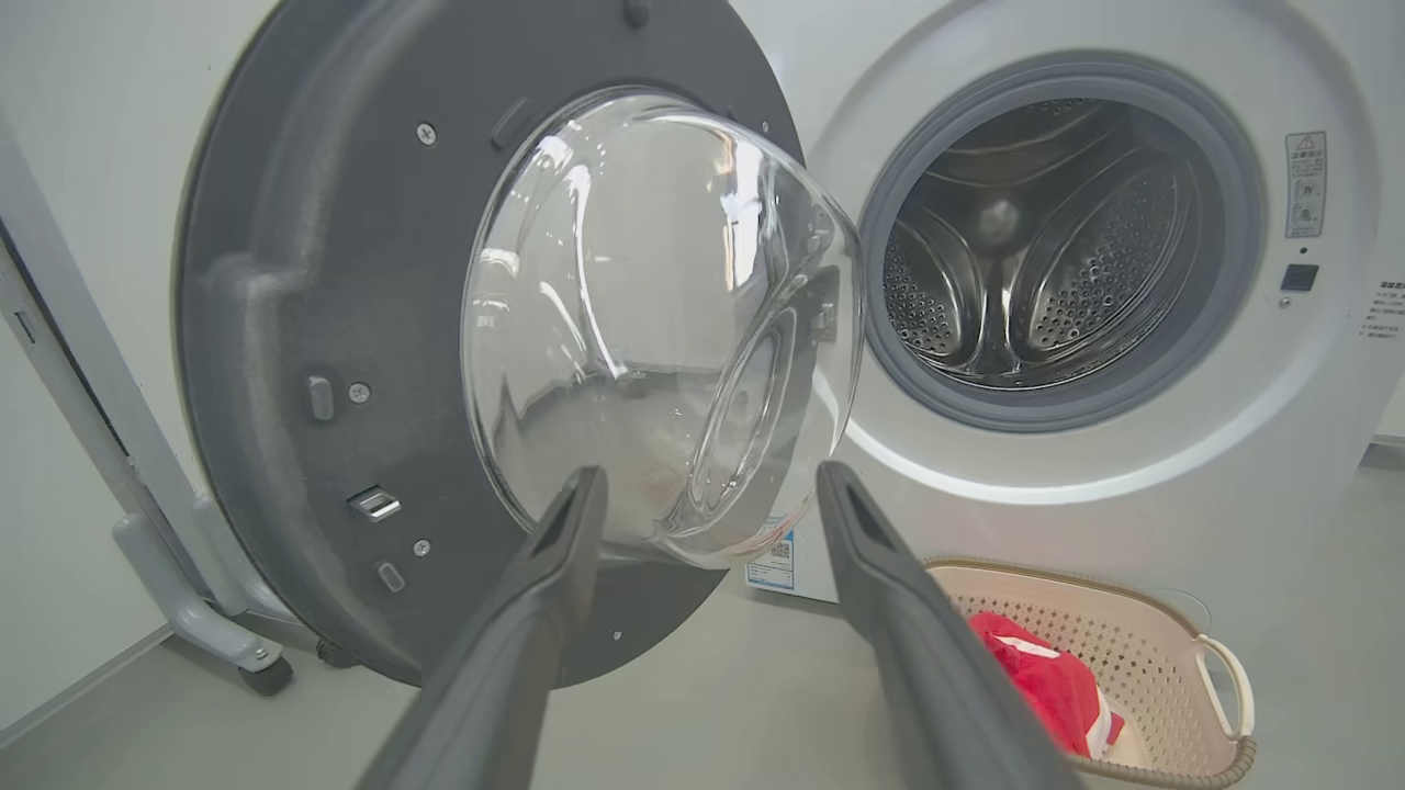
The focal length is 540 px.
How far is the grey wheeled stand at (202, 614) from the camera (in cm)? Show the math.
True size ≈ 28.4 cm
Edges: (113, 530), (281, 688)
Size in the image = √((281 − 113)² + (688 − 530)²) = 231 px
Distance from the camera = focal length × true size ÷ size in the image = 540 × 28.4 ÷ 231 = 66.4 cm
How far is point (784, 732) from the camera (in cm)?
55.6
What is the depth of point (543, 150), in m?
0.234
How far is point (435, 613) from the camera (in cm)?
23.5
